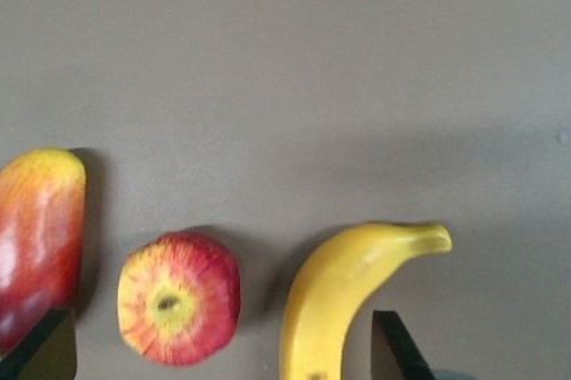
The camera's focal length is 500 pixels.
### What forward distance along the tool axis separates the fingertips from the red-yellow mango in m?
Estimated 0.112 m.

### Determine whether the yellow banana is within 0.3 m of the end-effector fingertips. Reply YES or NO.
YES

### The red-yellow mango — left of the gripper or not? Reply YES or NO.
YES

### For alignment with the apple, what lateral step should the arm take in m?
It comes to 0.028 m to the left.

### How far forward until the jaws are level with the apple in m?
Something like 0.093 m.

